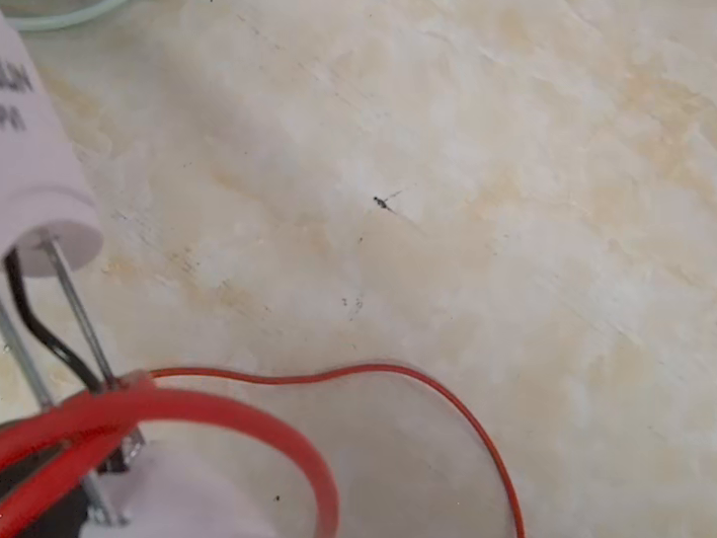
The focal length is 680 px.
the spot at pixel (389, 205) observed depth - 38.8 cm.
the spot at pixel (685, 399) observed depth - 42.2 cm.
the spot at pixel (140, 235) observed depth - 32.2 cm.
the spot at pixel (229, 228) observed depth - 34.4 cm.
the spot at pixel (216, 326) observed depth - 32.3 cm.
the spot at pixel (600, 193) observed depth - 45.0 cm.
